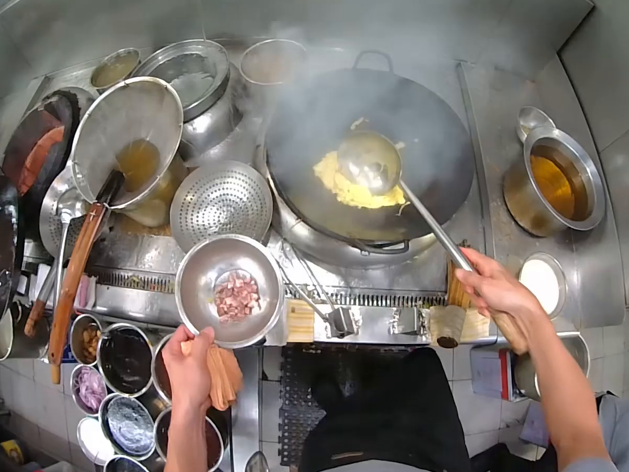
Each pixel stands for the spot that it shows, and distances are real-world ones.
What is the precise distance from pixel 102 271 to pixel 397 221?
2.559ft

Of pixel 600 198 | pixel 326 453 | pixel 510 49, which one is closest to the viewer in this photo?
pixel 326 453

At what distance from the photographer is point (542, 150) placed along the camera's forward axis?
2.295ft

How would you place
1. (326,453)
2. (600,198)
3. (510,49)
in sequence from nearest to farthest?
(326,453)
(600,198)
(510,49)

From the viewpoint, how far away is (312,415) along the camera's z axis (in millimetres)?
1262

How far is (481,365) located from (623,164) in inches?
43.68

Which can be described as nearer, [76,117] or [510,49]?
[76,117]

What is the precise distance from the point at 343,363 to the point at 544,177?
1.114m

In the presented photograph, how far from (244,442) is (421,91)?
1.260m

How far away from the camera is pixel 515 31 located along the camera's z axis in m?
0.739

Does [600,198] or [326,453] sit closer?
[326,453]

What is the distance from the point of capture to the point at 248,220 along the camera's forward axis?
0.746 meters

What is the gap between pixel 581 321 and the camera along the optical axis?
653 millimetres

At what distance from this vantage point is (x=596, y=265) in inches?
24.73

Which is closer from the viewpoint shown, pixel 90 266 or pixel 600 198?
pixel 600 198

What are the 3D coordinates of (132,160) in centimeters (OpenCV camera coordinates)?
(-39.8, -16.7, 60.7)

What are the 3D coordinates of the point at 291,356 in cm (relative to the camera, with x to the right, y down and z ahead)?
(-10.7, 52.8, 134.9)

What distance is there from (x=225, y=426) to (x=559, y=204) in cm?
100.0

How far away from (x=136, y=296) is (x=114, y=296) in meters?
0.064

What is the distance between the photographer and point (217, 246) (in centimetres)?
44.3

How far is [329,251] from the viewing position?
30.41 inches

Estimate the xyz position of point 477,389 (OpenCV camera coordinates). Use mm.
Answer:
(779, 746, 1288)

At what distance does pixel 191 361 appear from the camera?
37.1cm
